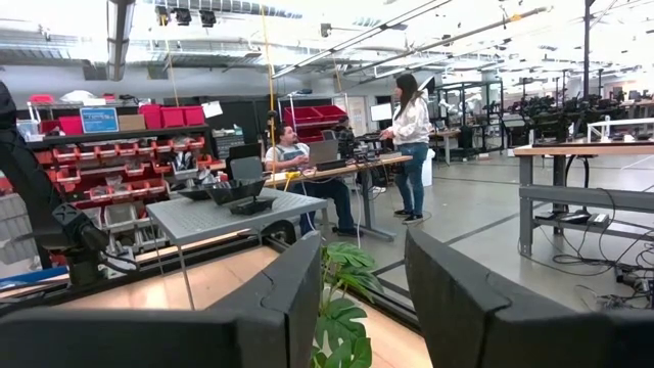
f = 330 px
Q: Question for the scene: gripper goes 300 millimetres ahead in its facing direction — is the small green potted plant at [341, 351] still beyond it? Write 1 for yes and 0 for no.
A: 0
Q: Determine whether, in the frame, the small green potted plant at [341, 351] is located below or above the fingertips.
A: Below.
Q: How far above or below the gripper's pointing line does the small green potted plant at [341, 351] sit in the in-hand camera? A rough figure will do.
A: Down by 202 millimetres.
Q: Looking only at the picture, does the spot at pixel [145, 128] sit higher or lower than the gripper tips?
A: Higher.
